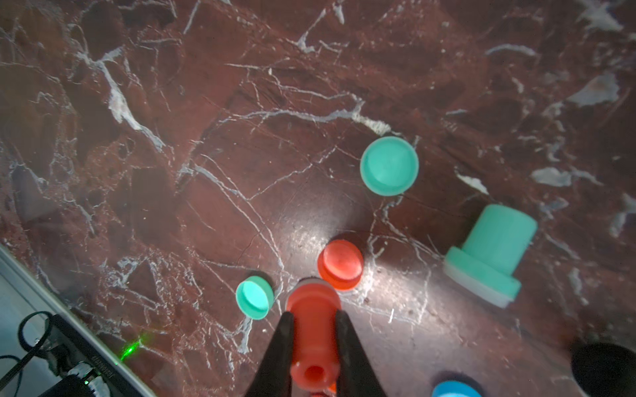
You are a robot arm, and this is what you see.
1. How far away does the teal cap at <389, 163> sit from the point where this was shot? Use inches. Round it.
4
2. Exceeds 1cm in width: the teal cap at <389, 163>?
yes
